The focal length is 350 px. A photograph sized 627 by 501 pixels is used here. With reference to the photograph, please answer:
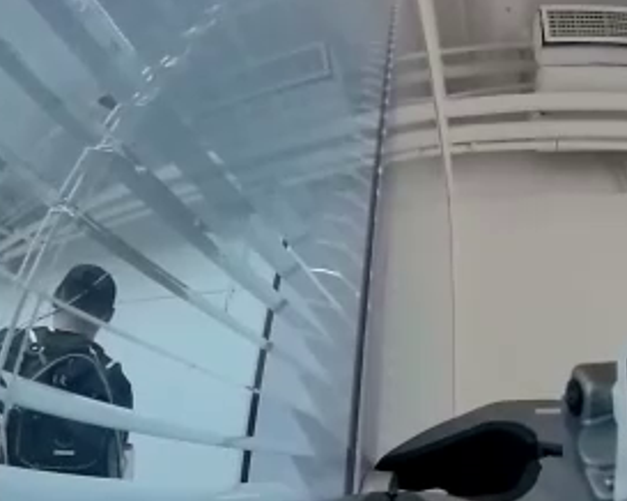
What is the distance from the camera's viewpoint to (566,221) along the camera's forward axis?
1.456 metres

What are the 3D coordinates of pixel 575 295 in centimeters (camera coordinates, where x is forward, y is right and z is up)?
(126.3, 115.4, -16.6)

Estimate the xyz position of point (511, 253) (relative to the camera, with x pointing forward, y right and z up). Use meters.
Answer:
(1.453, 0.911, 0.007)

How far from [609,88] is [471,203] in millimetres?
869

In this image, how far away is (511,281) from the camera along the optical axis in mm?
1385

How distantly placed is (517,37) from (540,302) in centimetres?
138.9

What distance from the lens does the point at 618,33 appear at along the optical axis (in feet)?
3.428

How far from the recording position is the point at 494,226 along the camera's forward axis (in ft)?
5.093

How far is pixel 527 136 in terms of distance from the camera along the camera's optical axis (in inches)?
53.33

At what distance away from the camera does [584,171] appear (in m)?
1.582

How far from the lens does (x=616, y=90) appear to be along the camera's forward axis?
1.192 meters

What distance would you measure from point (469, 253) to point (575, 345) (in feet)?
2.075

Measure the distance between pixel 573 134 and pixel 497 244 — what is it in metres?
0.630

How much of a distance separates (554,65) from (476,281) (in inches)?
40.96

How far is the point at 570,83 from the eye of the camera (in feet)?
4.119

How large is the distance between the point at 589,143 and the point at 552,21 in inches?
22.88

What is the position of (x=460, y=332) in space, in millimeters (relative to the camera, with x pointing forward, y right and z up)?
(1339, 616, -336)

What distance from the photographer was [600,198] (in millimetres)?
1467
